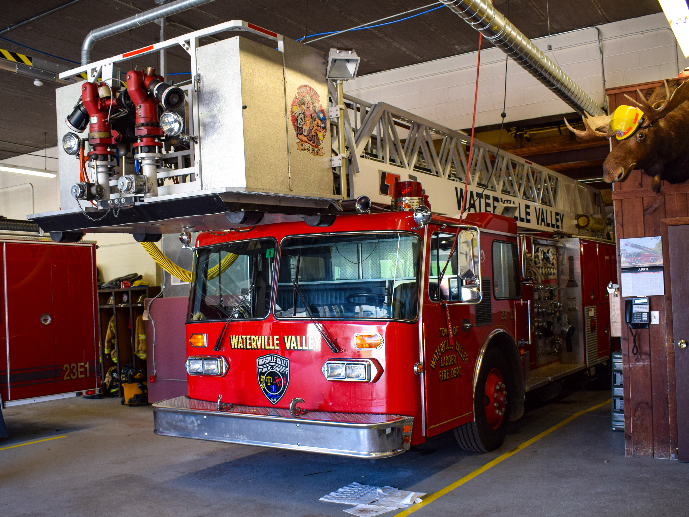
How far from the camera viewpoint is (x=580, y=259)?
9.62 meters

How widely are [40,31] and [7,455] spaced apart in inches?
274

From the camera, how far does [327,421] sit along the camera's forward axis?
496cm

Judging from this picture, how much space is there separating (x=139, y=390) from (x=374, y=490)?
6.41 m

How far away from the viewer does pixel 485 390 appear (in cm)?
662

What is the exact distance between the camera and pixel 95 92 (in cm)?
487

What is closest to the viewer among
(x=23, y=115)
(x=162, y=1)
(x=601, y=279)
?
(x=162, y=1)

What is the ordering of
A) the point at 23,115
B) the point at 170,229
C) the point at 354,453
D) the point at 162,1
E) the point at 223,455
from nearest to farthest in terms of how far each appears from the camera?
1. the point at 354,453
2. the point at 170,229
3. the point at 223,455
4. the point at 162,1
5. the point at 23,115

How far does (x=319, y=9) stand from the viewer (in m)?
10.6

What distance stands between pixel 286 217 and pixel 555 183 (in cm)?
750

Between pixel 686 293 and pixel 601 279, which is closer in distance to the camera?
pixel 686 293

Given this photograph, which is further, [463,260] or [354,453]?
[463,260]

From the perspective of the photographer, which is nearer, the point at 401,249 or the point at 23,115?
the point at 401,249

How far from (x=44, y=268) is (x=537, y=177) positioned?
768 cm

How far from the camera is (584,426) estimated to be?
7.88 metres

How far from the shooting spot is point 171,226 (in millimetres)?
5502

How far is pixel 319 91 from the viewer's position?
18.7 feet

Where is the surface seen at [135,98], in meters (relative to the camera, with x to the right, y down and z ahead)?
(-1.50, -1.15, 4.76)

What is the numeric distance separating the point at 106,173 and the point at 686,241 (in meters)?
5.08

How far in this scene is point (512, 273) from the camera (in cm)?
760

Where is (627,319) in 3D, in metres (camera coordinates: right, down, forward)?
(2.69, 0.58, 6.42)

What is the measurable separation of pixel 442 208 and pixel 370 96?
6.70m

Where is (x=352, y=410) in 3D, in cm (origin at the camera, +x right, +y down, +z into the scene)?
(6, 121, 530)
